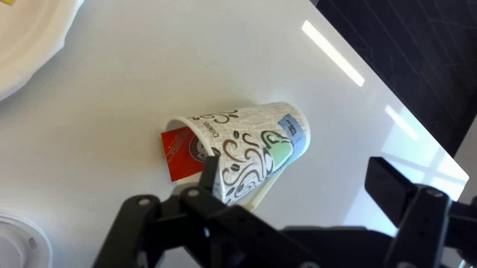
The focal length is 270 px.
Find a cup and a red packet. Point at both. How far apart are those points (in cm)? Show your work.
Cup: at (254, 146), depth ~ 21.1 cm
Red packet: at (182, 154), depth ~ 25.0 cm
Difference in the image plane ~ 6.5 cm
Depth difference = 25.0 - 21.1 = 3.9 cm
Distance = sqrt(difference in the image plane**2 + depth difference**2) = sqrt(6.5**2 + 3.9**2) = 7.6 cm
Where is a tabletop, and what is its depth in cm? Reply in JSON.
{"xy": [130, 70], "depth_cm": 21.9}
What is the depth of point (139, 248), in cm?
8.4
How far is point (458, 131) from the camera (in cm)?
243.9
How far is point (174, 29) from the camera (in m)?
0.23
